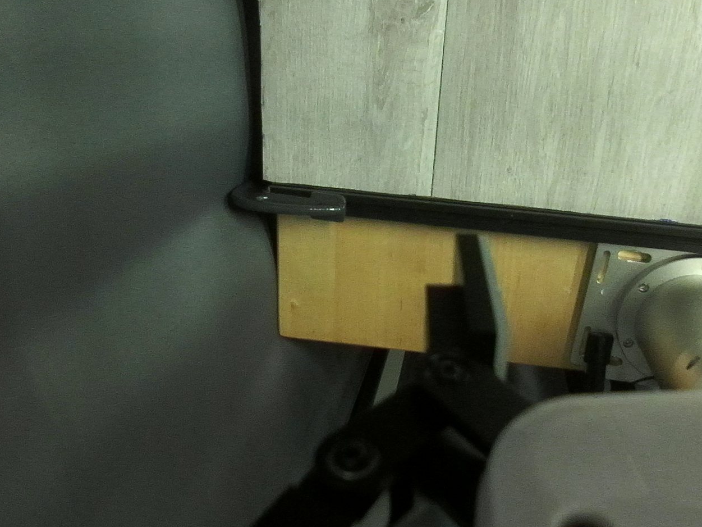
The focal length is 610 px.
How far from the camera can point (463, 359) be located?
0.107 meters

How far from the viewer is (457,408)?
0.097 metres

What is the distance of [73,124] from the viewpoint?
34.8cm

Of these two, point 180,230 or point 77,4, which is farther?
point 180,230

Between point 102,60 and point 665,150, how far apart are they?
1.387 ft

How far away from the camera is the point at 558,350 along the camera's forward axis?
56.2 centimetres

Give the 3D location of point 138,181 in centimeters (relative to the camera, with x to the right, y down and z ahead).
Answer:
(-13.6, -5.3, 40.6)

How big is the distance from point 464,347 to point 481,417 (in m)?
0.017

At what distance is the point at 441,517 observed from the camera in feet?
2.105

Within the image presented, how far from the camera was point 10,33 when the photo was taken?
30.6cm

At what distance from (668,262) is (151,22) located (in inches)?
17.56

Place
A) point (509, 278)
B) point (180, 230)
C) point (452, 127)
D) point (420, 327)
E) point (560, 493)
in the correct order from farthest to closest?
1. point (420, 327)
2. point (509, 278)
3. point (452, 127)
4. point (180, 230)
5. point (560, 493)

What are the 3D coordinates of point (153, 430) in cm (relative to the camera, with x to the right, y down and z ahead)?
(-13.1, 11.1, 42.0)

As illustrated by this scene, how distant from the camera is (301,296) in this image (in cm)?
60.3

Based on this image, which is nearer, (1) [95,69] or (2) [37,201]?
(2) [37,201]

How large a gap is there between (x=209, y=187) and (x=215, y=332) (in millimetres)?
117

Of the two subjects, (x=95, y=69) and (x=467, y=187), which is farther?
(x=467, y=187)

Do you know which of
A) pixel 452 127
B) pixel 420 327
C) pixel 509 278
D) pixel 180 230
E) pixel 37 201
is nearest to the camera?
pixel 37 201

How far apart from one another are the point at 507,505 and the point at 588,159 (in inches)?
18.96

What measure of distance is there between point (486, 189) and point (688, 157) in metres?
0.170

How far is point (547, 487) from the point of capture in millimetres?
69

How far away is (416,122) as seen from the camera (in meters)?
0.520

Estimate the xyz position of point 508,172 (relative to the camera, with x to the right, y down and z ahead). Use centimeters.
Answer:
(13.8, -7.9, 51.7)
